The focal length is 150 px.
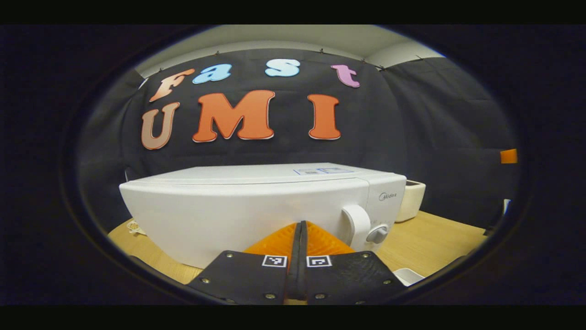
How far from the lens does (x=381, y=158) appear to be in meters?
0.664

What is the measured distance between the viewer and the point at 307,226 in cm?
12.2

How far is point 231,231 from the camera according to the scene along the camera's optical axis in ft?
0.393

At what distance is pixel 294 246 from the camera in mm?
90

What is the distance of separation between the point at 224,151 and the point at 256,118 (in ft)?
0.709

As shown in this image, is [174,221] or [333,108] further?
[333,108]

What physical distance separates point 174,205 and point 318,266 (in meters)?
0.143

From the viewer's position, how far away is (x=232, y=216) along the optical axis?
0.119 meters

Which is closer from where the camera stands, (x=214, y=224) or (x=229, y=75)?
(x=214, y=224)

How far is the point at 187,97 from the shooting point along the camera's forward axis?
52.1 centimetres

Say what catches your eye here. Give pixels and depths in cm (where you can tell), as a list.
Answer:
- wooden worktop (435, 233)
- handle (357, 224): 12.0 cm
- microwave oven (257, 206): 12.2 cm
- knob (377, 234): 13.5 cm

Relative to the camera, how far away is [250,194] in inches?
4.75

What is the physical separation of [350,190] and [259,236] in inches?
4.08

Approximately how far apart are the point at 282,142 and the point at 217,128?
30.9cm

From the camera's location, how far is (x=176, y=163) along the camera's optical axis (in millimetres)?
551

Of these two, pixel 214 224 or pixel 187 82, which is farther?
pixel 187 82

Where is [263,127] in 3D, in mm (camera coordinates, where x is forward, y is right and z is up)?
(604, -129, 202)

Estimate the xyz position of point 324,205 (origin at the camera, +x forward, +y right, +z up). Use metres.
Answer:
(0.133, 0.030, -0.040)
